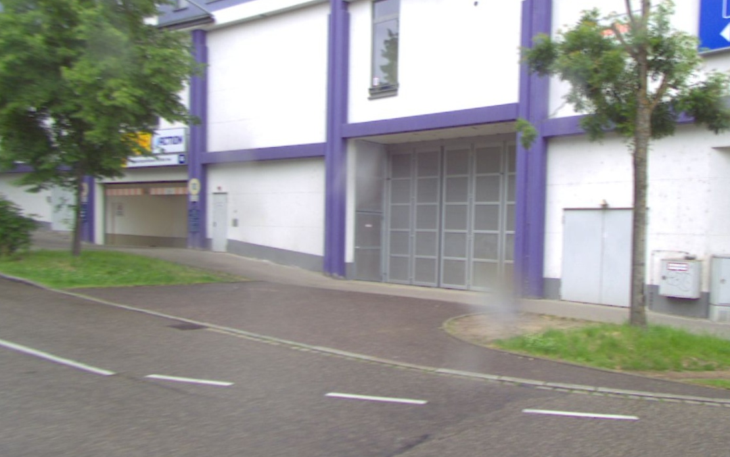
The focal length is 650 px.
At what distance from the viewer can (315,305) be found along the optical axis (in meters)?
12.8

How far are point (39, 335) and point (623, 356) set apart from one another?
311 inches

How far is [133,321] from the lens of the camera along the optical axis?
10.4 meters

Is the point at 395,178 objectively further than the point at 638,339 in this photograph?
Yes

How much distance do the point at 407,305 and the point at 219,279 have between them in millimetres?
6646

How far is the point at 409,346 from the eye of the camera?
30.4 feet

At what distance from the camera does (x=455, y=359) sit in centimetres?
843

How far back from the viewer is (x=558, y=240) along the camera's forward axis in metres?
15.6

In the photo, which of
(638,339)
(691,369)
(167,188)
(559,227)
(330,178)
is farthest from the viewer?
(167,188)

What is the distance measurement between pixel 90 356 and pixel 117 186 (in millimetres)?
24348

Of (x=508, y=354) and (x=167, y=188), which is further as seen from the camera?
(x=167, y=188)

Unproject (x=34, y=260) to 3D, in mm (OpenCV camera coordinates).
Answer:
(-8281, 788, 17050)

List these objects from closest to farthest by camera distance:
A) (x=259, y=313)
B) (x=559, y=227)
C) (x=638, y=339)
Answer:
(x=638, y=339) < (x=259, y=313) < (x=559, y=227)

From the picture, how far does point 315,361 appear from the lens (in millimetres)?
8077

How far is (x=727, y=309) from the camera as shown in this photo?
1235 centimetres

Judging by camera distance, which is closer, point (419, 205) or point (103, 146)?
point (103, 146)

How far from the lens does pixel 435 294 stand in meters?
15.3

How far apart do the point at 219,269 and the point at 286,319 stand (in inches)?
361

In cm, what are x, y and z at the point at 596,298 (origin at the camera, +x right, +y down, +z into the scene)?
(536, 155, 1471)

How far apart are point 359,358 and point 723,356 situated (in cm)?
506

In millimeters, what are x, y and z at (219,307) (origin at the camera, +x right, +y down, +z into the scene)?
(-2654, 1404, 12148)

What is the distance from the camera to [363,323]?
10.8m

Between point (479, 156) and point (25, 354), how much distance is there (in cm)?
1435
